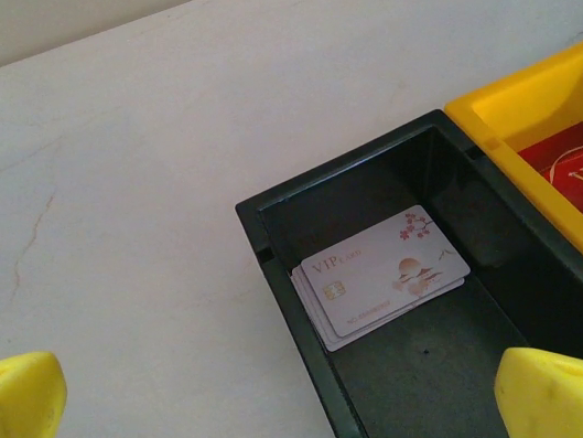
Which is closer to where the photo was taken from, the black plastic bin seen at (436, 372) or point (152, 187)? Answer in a sentence.
Answer:
The nearer to the camera, of the black plastic bin seen at (436, 372) and point (152, 187), is the black plastic bin seen at (436, 372).
From this vantage point, how far off is point (114, 337)? Answer in a sentence.
Answer:
From the viewpoint of this photo, point (114, 337) is 11.1 inches away.
What's the z-distance of point (131, 327) from the camera? Tell me briefly.
Answer:
Along the camera's viewing axis, point (131, 327) is 11.1 inches out.
What's farther from the viewpoint: point (327, 178) or point (315, 287)? Answer in a sentence.
Answer:
Measured from the camera, the farther of point (327, 178) and point (315, 287) is point (315, 287).
If you measured straight from point (114, 337) to the black plastic bin seen at (436, 372) with a ruler, what would you get? Answer in a sentence.
Answer:
The straight-line distance between point (114, 337) and the black plastic bin seen at (436, 372) is 7.9 inches.
Any idea how far point (152, 187) is from point (315, 287)? Tell me briefly.
Answer:
The distance separating point (152, 187) and point (315, 287) is roughly 6.4 inches.
